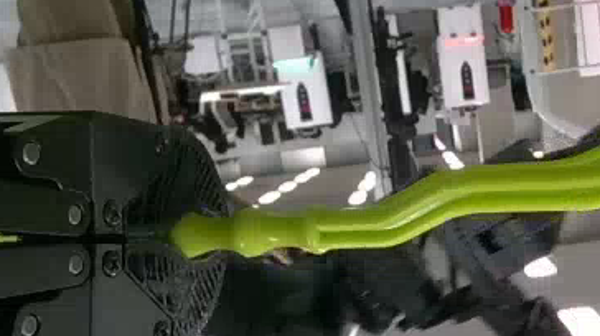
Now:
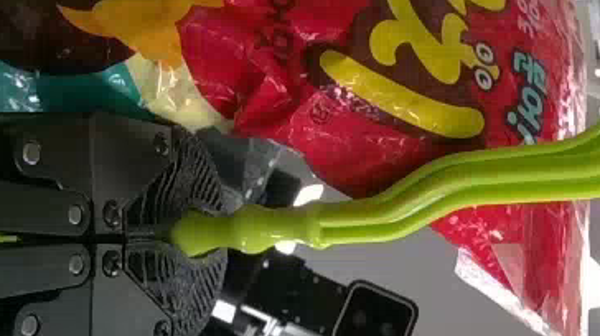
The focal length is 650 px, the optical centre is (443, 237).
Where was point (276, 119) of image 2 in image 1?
moved
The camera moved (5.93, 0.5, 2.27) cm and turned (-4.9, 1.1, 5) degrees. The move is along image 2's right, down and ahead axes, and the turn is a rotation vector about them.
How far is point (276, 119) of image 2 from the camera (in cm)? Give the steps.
Same point in image 1: it moved, so can't triangulate
Depth ≈ 15.3 cm
